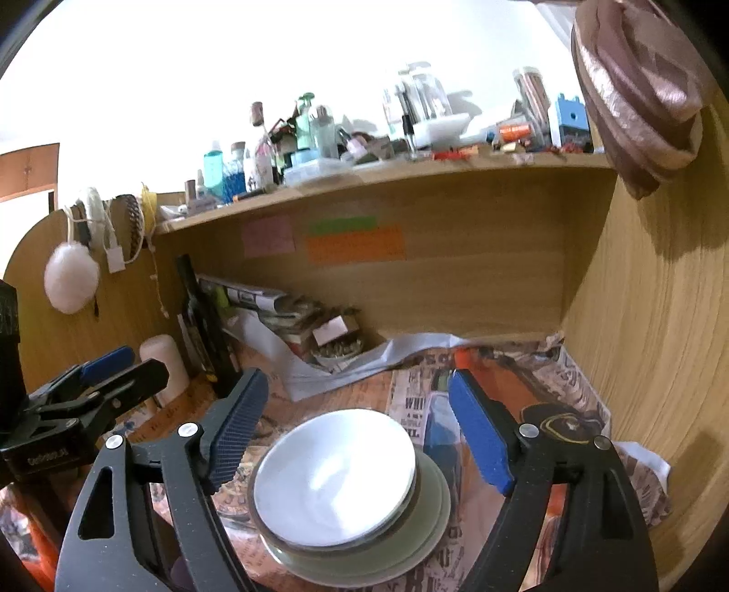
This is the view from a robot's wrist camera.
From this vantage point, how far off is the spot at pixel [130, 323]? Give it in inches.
16.3 inches
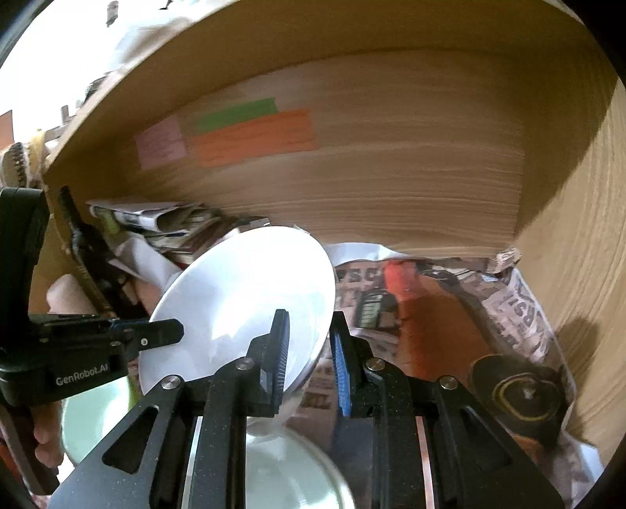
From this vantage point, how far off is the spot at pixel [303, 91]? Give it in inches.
10.6 inches
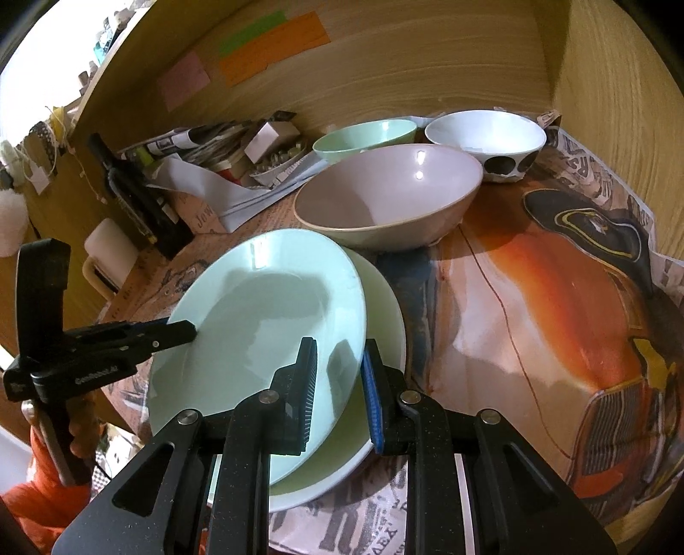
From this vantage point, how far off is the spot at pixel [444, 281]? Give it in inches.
6.7 inches
